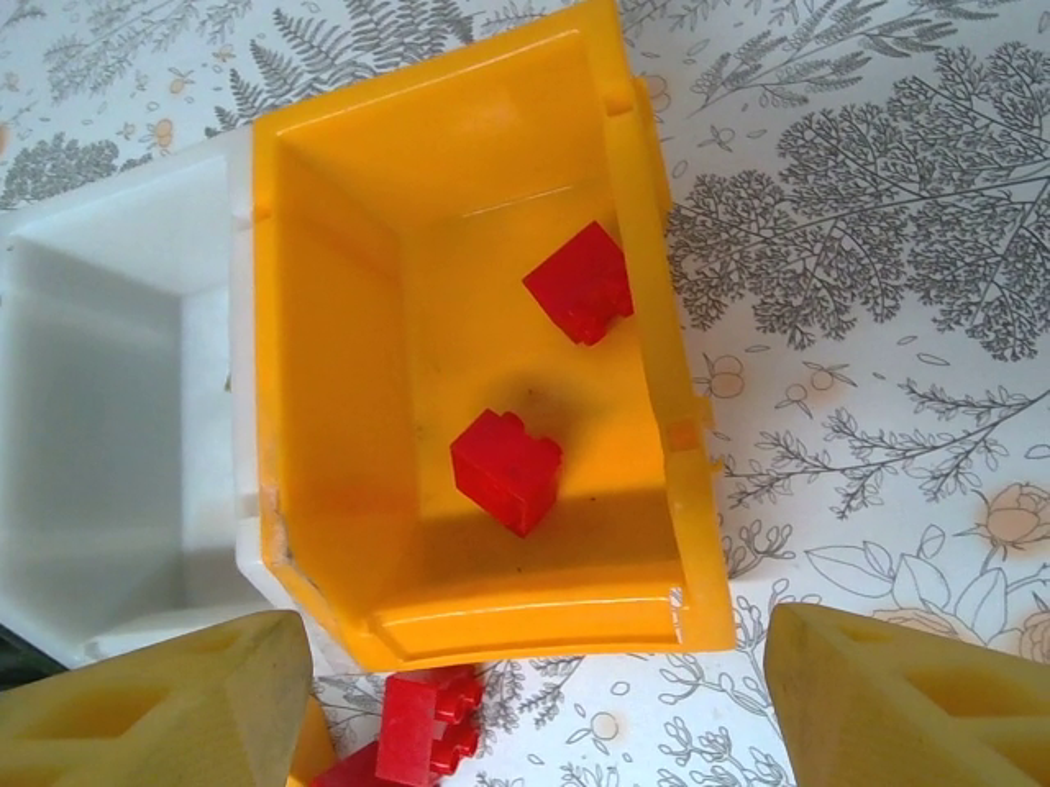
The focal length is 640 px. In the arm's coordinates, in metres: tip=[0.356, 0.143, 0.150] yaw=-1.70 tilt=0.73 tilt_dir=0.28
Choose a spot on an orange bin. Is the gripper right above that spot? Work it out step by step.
Orange bin: at (417, 187)
Going straight down, the gripper lands at: (645, 588)
Error right in the picture ≈ -0.077 m
Error up in the picture ≈ 0.141 m
Picture right, in the arm's axes = (cos(yaw), sin(yaw)) = (cos(-1.70), sin(-1.70)) = (-0.129, -0.992)
Picture up, in the arm's axes = (-sin(yaw), cos(yaw)) = (0.992, -0.129)
Move = error right × picture right + error up × picture up = -0.077 × (-0.129, -0.992) + 0.141 × (0.992, -0.129) = (0.150, 0.058) m
Target = tip + move = (0.356, 0.143) + (0.150, 0.058) = (0.506, 0.201) m
Length of the move = √(0.150² + 0.058²) = 0.161 m
Lined up (within 0.02 m)? 0.161 ≥ 0.02, so no
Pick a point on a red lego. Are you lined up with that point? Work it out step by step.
Red lego: at (504, 468)
Going straight down, the gripper lands at: (645, 588)
Error right in the picture ≈ -0.043 m
Error up in the picture ≈ 0.037 m
Picture right, in the arm's axes = (cos(yaw), sin(yaw)) = (cos(-1.70), sin(-1.70)) = (-0.129, -0.992)
Picture up, in the arm's axes = (-sin(yaw), cos(yaw)) = (0.992, -0.129)
Move = error right × picture right + error up × picture up = -0.043 × (-0.129, -0.992) + 0.037 × (0.992, -0.129) = (0.042, 0.038) m
Target = tip + move = (0.356, 0.143) + (0.042, 0.038) = (0.398, 0.181) m
Length of the move = √(0.042² + 0.038²) = 0.057 m
Lined up (within 0.02 m)? 0.057 ≥ 0.02, so no
